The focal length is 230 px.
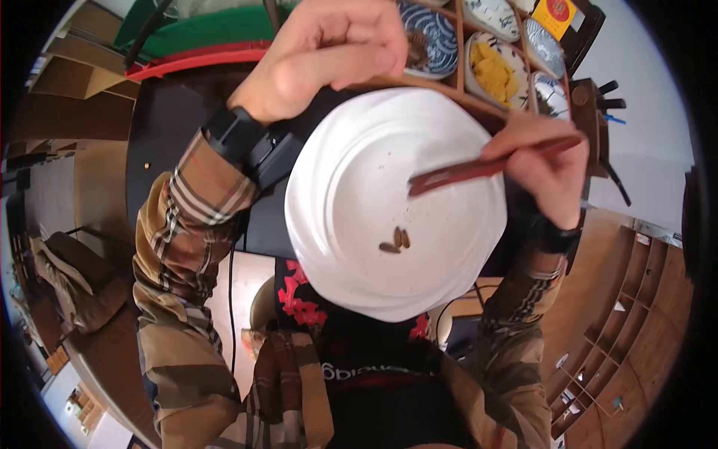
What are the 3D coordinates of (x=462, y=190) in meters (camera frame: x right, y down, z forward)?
(0.115, -0.035, 0.213)

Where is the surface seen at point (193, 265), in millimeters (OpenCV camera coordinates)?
(-143, 38, 172)

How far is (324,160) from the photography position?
0.576 feet

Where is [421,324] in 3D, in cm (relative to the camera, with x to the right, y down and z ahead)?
(14.4, 20.2, 41.6)

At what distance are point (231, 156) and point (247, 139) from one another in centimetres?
1.7

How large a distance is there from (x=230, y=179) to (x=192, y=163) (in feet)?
0.11

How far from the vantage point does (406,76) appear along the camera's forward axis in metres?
0.17

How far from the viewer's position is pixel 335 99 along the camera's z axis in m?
0.16

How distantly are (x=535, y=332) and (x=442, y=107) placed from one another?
338mm

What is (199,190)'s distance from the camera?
0.15 metres

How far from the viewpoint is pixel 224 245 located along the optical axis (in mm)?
196

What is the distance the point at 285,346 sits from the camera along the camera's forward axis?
281mm

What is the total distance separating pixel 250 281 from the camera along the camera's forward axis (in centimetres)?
101.1

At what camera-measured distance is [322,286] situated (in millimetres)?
200

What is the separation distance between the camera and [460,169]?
0.499ft

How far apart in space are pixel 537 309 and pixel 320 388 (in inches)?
11.60
